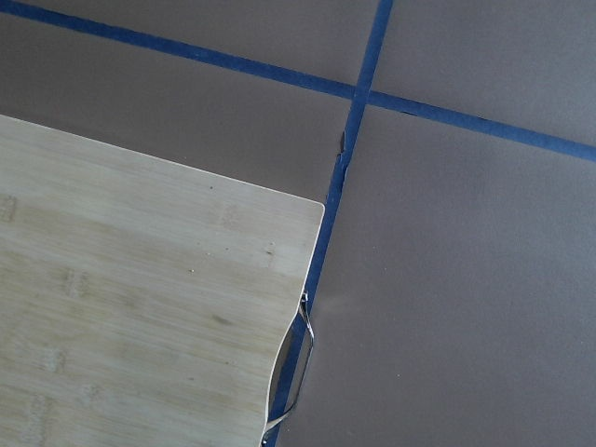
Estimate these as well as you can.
Need depth of the point at column 205, row 72 from the camera. Measure in centimetres.
31.7 centimeters
Quick check: how far is the point at column 43, row 369 from the point at column 259, row 354? Measure in centimetres.
15.8 centimeters
Tell me the distance between the camera and the point at column 419, row 242. Measure in centimetres.
31.6 centimeters
Where along the depth axis is the point at column 43, row 369, counting from the camera? Measure in centimetres.
31.2 centimeters
Depth of the point at column 504, row 319 from the viewer? Measure in centimetres.
31.7 centimeters
Are the camera and the point at column 138, row 100 more than 20 centimeters apart? Return a boolean.
true
